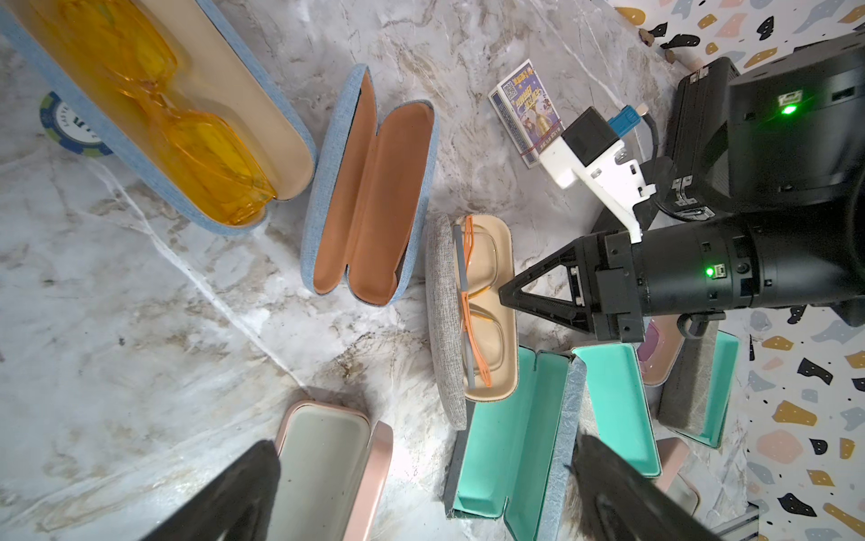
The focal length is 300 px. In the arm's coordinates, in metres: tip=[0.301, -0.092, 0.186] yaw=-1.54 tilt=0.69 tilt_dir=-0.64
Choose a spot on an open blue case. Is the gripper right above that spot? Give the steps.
Open blue case: at (369, 197)
Where the gripper would land: (332, 358)
Offset right in the image ≈ 0.026 m
Offset up in the image ≈ 0.123 m
Image right, in the arm's axes = (cos(yaw), sin(yaw)) = (cos(-1.54), sin(-1.54)) = (0.031, -1.000)
Image up, in the arm's axes = (-sin(yaw), cos(yaw)) = (1.000, 0.031)
Move = offset right × image right + offset up × image up = 0.026 × (0.031, -1.000) + 0.123 × (1.000, 0.031) = (0.124, -0.022) m
New position = tip + move = (0.301, -0.092) + (0.124, -0.022) = (0.425, -0.114) m
Length of the move = √(0.124² + (-0.022)²) = 0.126 m
Lined up (within 0.02 m)? 0.126 ≥ 0.02, so no
